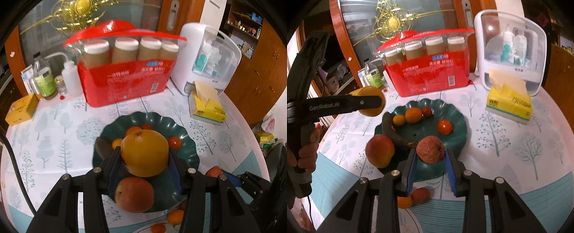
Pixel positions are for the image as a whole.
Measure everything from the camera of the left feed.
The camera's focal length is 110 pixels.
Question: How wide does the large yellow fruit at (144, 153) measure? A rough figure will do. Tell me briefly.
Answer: Best guess: 48 millimeters.

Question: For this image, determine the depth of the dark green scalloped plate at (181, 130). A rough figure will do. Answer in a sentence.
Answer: The dark green scalloped plate at (181, 130) sits about 281 millimeters away.

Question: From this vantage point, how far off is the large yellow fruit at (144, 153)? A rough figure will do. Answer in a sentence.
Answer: It's about 93 millimeters away.

